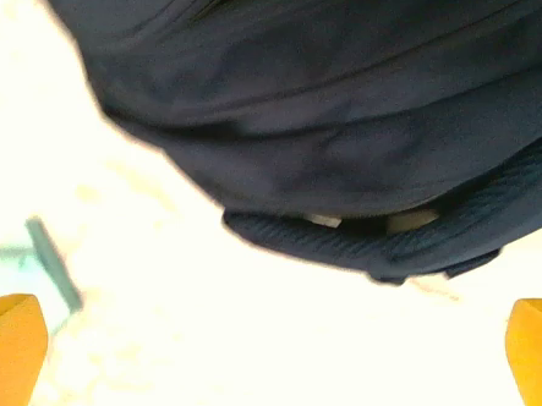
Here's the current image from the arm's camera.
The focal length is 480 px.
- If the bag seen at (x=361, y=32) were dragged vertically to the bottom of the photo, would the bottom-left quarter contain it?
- no
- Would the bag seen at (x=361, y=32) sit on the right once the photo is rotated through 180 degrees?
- no
